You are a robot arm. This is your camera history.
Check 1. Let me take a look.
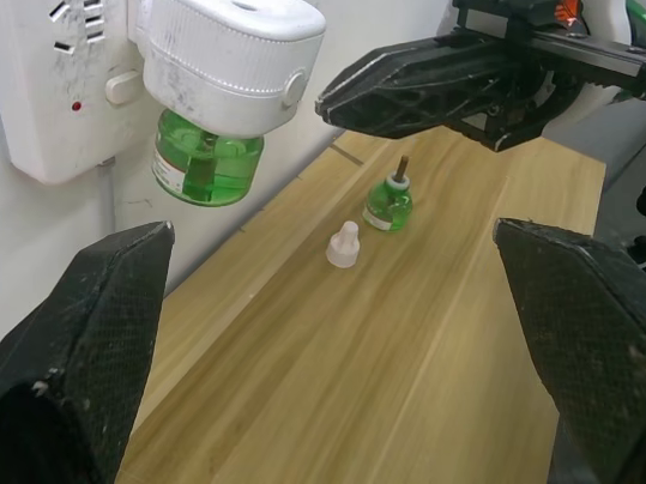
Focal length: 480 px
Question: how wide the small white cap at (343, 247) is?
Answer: My estimate is 1.1 inches.

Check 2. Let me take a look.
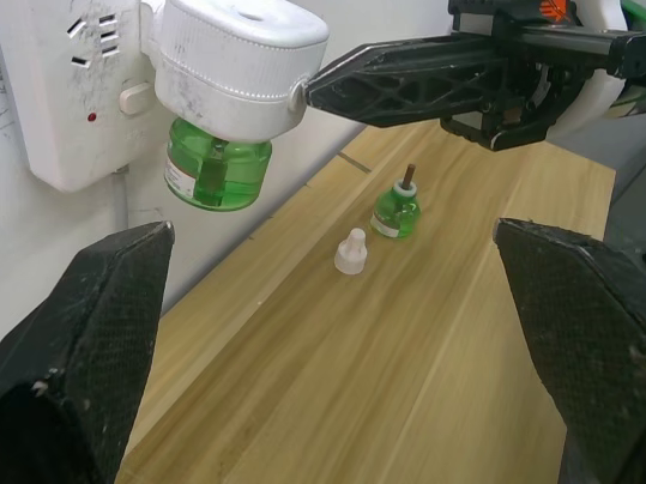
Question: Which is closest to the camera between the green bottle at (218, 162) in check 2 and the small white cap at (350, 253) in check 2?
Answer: That would be the green bottle.

